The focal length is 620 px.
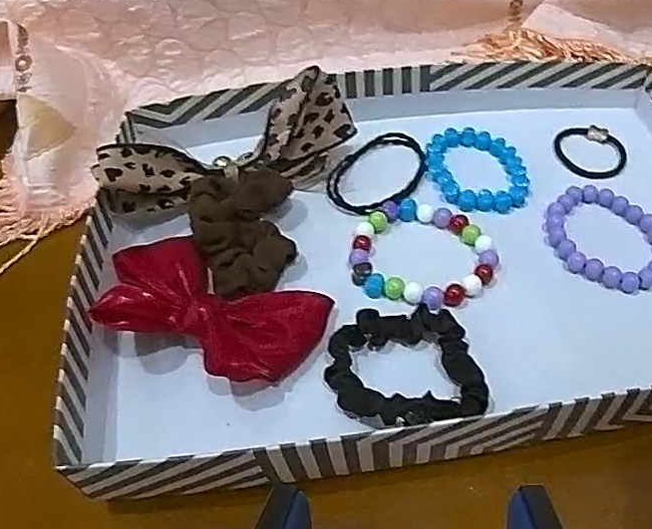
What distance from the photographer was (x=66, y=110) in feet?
1.168

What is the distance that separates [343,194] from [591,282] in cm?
13.7

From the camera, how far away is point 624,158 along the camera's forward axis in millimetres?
326

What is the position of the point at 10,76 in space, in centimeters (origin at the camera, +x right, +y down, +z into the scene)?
(-20.8, -12.7, 35.1)

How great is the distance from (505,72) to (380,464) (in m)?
0.250

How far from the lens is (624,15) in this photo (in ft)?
1.313

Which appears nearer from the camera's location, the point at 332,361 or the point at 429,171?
the point at 332,361

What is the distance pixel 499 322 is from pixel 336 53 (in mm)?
255

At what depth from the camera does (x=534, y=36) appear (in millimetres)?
407

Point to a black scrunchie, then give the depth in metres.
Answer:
(404, 363), 0.255 metres

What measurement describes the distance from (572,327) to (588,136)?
0.147m

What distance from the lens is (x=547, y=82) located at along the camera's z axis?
353mm

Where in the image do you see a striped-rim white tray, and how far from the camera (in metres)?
[609,408], 0.201 metres

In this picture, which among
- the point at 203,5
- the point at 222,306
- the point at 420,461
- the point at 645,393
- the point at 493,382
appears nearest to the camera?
the point at 645,393

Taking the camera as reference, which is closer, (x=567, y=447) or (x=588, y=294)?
(x=567, y=447)

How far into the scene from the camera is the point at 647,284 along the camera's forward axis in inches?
10.33

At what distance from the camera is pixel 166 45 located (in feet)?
1.316

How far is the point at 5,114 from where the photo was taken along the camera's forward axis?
18.45 inches

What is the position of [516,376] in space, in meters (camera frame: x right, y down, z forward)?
(0.080, 0.046, 0.244)

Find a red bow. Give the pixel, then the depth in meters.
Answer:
[220, 314], 0.260 meters
